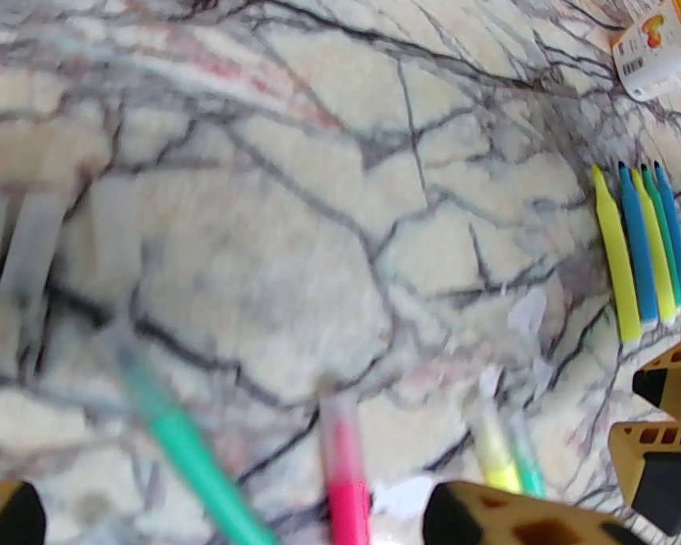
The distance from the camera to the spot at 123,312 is 17.3 centimeters.
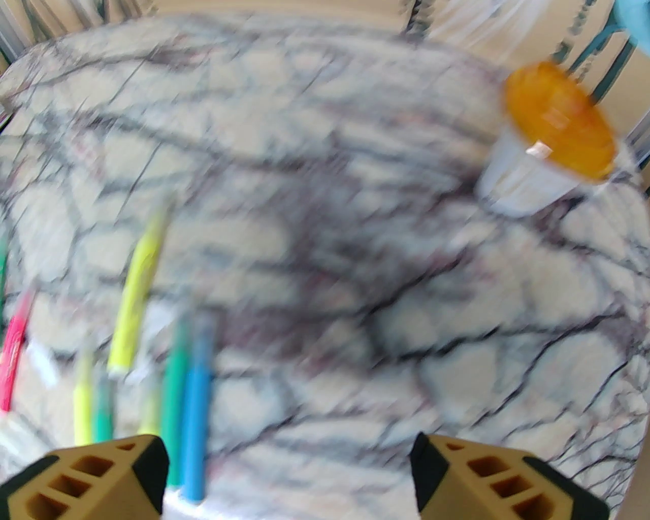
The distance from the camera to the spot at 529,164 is 16.5 centimeters.
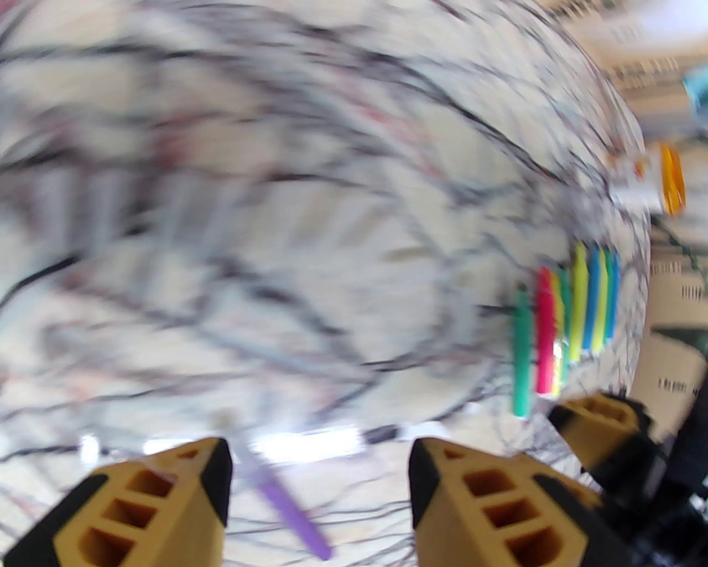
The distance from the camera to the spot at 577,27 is 32.5 centimeters.
